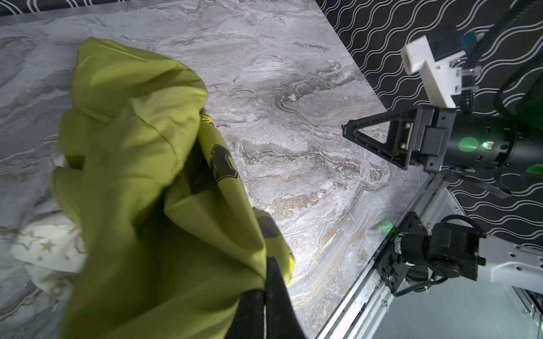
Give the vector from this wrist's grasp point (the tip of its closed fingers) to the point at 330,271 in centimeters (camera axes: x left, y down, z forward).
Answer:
(-13.1, 16.5, 29.7)

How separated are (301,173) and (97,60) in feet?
1.289

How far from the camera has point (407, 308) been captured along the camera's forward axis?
1.406 feet

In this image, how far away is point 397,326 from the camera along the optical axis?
40.8cm

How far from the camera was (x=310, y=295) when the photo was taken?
36.4 centimetres

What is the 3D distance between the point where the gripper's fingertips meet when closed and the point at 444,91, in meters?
0.259

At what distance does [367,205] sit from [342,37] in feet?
1.773

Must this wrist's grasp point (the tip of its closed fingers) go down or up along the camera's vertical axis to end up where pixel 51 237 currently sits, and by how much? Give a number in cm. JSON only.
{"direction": "down", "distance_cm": 3.7}

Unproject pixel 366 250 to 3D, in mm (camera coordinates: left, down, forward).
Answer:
(-226, 195, 434)

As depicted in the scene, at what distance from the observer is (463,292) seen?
500 mm

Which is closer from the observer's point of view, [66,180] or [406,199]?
[66,180]

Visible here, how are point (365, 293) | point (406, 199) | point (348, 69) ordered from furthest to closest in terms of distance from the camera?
point (348, 69) > point (406, 199) > point (365, 293)

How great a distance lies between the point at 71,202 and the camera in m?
0.214

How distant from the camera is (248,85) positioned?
0.439 m

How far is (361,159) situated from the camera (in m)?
0.504

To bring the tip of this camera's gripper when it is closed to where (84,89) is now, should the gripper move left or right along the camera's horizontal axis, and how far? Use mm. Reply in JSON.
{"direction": "left", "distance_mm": 256}

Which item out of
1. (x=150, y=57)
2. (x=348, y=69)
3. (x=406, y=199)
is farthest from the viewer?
(x=348, y=69)

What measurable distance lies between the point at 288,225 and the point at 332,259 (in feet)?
0.392

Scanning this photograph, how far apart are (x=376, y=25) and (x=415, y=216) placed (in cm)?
52.5

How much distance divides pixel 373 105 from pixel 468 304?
21.69 inches

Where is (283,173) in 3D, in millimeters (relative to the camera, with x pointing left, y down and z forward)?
(-34, 27, 412)

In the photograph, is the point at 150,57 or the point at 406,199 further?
the point at 406,199

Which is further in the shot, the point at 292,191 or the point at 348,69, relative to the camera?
the point at 348,69

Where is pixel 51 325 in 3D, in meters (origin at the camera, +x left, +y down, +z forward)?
(0.272, 0.196, 0.240)

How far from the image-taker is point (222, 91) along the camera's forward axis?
1.353 ft

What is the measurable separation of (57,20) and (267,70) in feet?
1.298

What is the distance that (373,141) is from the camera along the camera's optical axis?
9.08 inches
